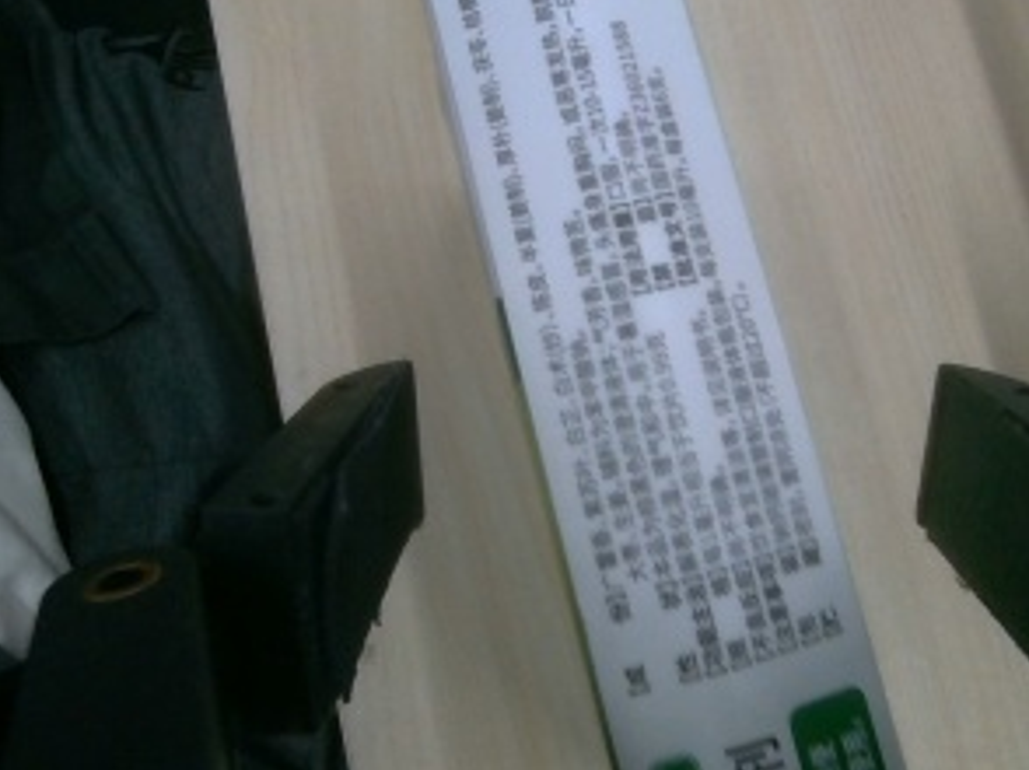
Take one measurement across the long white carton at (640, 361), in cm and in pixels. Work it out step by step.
Physical span ≈ 2.6 cm
Edge pixels: (527, 390), (781, 326)
Span in pixels = sqrt((781 - 527)^2 + (390 - 326)^2) = 262 px
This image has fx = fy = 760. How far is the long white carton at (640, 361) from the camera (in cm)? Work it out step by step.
Depth = focal length * physical span / span in pixels = 760 * 2.6 / 262 = 7.5 cm
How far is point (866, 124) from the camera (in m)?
0.18
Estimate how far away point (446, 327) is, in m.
0.17
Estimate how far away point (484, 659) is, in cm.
15.9
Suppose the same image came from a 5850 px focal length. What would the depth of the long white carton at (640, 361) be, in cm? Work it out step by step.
Depth = focal length * physical span / span in pixels = 5850 * 2.6 / 262 = 58.1 cm
